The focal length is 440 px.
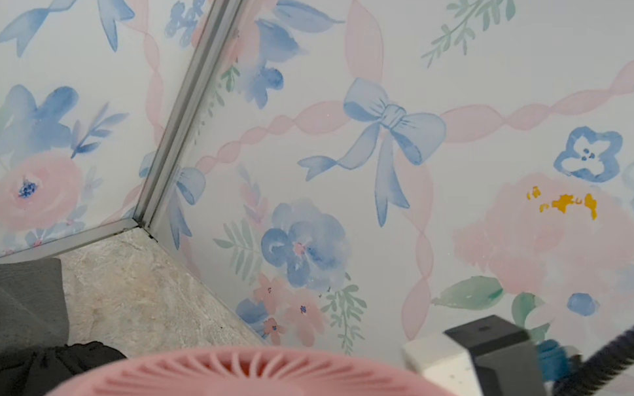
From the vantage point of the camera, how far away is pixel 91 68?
20.72 inches

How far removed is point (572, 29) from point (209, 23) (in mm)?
454

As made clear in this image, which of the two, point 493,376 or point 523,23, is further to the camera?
point 523,23

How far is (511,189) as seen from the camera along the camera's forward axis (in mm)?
591

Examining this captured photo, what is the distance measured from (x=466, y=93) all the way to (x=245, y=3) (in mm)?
332

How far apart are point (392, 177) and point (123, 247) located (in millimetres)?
427

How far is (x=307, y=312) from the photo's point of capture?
0.728 meters

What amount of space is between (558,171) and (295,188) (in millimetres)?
337

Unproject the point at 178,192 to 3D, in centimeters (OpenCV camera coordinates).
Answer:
(-25.5, -0.9, 77.9)

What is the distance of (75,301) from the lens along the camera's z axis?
0.533 metres

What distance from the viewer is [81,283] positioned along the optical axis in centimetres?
56.3

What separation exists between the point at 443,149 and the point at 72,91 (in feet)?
1.539

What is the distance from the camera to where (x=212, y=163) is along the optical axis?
74.2 centimetres

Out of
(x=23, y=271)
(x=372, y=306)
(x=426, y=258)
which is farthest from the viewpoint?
(x=372, y=306)

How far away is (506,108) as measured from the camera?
1.903 feet

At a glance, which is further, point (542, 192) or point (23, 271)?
point (542, 192)

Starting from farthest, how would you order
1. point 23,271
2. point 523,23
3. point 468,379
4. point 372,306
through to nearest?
1. point 372,306
2. point 523,23
3. point 23,271
4. point 468,379

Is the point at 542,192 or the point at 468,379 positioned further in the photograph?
the point at 542,192

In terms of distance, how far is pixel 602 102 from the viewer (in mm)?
546

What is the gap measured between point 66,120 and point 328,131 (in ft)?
1.159

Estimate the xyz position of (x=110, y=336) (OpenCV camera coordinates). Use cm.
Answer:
(-27.0, 16.8, 52.2)

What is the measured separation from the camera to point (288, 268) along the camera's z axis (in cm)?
72.6

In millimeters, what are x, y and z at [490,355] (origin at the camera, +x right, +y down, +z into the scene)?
(60, 52, 159)
